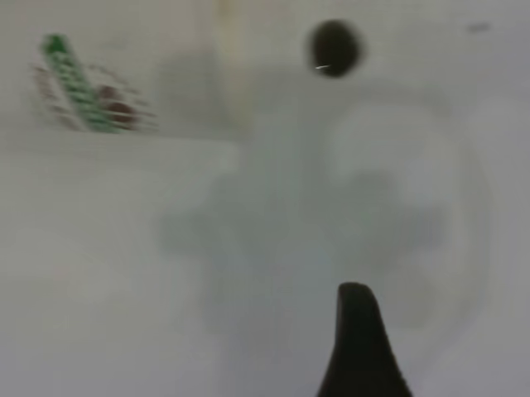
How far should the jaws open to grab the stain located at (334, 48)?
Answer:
Something like 3.1 cm.
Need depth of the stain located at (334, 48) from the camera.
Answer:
It's about 28.4 cm away.
